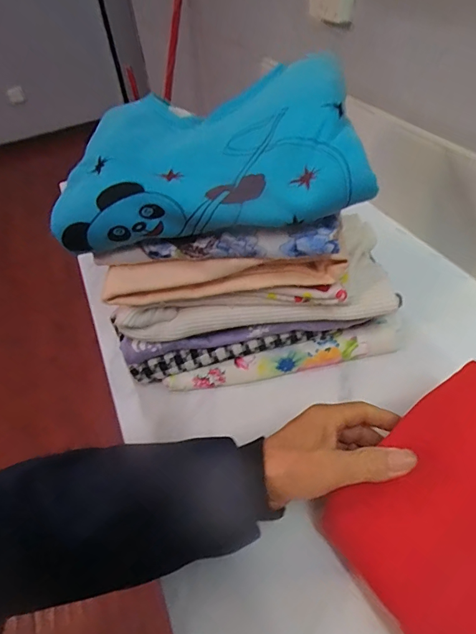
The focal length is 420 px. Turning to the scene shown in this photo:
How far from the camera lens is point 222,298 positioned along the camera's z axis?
410 mm

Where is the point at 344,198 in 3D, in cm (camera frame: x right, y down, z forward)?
(7.8, -8.7, 30.5)

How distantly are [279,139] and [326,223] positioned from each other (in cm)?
7.7

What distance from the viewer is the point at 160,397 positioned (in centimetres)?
46.1

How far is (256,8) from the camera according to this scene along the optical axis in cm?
117.3

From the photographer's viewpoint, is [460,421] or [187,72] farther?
[187,72]

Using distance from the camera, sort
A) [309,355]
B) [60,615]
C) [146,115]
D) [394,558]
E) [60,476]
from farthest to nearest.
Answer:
[60,615]
[309,355]
[146,115]
[60,476]
[394,558]

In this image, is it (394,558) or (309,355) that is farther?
(309,355)

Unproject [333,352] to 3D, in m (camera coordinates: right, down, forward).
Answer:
(0.106, 0.039, 0.463)

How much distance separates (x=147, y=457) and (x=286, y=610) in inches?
6.19

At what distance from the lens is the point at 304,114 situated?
1.077 feet

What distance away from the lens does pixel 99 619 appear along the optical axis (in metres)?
0.89

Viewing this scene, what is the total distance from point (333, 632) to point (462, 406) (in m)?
0.19

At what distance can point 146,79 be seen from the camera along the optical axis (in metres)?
1.58

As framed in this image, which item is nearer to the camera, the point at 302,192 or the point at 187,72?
the point at 302,192

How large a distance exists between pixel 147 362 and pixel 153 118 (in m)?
0.25

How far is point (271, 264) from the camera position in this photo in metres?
0.38

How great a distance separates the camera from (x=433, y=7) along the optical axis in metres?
0.50

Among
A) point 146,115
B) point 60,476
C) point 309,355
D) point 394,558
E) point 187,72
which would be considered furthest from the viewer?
point 187,72

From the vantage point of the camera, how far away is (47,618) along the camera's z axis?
0.87 m

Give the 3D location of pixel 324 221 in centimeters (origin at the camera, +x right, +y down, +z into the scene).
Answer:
(7.0, -7.7, 33.5)

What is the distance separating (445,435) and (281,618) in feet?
0.61

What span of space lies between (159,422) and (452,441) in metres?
0.28
